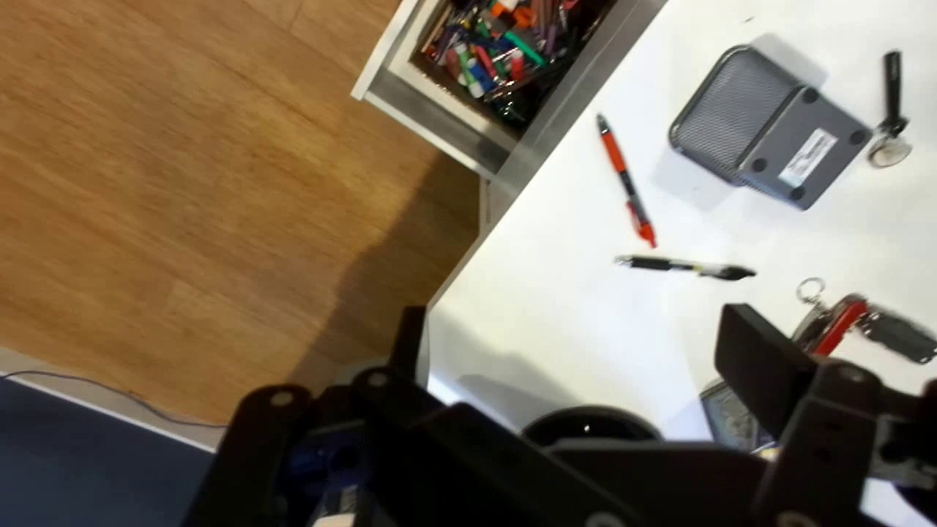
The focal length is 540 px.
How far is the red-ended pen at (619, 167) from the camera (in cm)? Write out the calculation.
True size ≈ 13.8 cm
Edge pixels: (599, 114), (650, 245)
Size in pixels = √((650 − 599)² + (245 − 114)²) = 141 px
Depth = focal length × true size / size in pixels = 540 × 13.8 / 141 = 52.9 cm
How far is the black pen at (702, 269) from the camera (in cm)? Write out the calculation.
True size ≈ 14.0 cm
Edge pixels: (614, 261), (754, 275)
Size in pixels = √((754 − 614)² + (275 − 261)²) = 141 px
Depth = focal length × true size / size in pixels = 540 × 14.0 / 141 = 53.6 cm
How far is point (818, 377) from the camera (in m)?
0.116
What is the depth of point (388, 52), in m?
0.719
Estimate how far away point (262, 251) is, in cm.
140.2
